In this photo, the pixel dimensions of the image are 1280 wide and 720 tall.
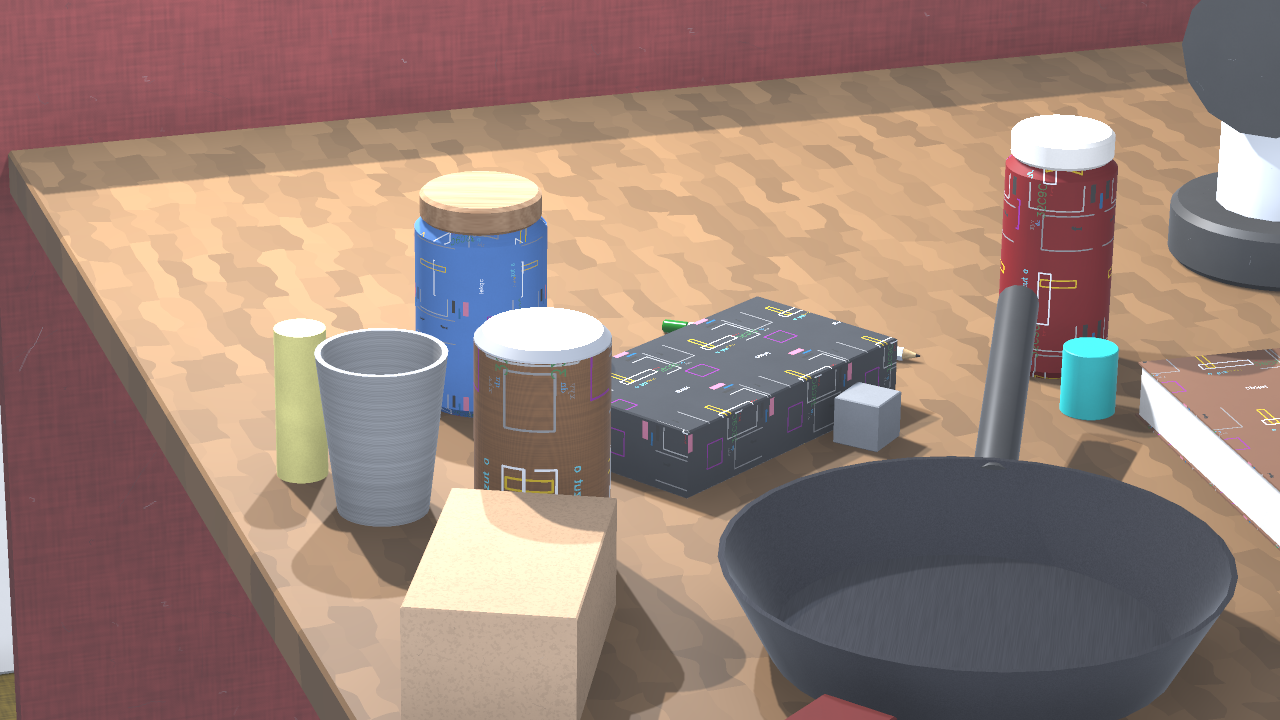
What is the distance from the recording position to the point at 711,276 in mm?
2261

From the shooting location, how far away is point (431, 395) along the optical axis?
1.90 meters

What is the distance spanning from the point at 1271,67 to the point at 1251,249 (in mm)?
108

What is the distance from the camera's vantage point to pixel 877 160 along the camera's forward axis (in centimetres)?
246.3

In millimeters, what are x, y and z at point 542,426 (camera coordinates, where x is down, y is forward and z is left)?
(31, 1824, 46)

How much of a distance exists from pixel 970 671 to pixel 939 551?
0.22 metres

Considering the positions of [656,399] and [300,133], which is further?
[300,133]

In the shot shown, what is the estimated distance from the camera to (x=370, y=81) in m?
2.52

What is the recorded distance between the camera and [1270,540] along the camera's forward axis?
1.92 metres

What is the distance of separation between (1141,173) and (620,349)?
45.5 cm

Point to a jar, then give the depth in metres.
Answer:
(475, 264), 2.017 metres

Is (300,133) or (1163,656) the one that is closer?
(1163,656)

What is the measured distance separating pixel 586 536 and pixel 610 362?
0.10 metres

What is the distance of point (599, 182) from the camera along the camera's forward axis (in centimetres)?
241.6

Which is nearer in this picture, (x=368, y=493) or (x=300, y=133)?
(x=368, y=493)

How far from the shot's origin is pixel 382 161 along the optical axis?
244.9 cm

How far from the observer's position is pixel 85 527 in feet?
8.43

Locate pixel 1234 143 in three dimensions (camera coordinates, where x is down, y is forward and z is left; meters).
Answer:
(-0.127, 2.260, -0.348)
